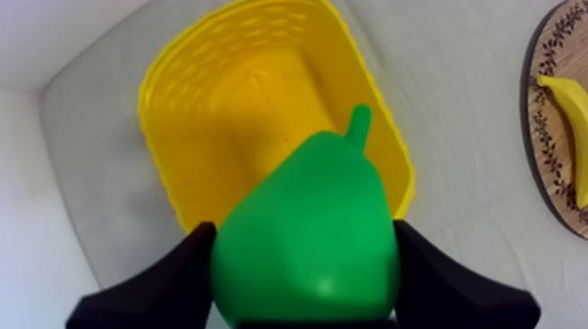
- Please compare the spot at (x=120, y=236) and the spot at (x=528, y=126) and say which is nearer to the camera.
= spot at (x=528, y=126)
- Please compare the spot at (x=270, y=68) and the spot at (x=45, y=150) and say which is nearer to the camera.
= spot at (x=270, y=68)
- Please compare the spot at (x=153, y=183) and the spot at (x=207, y=152) and say which is nearer to the camera.
= spot at (x=207, y=152)
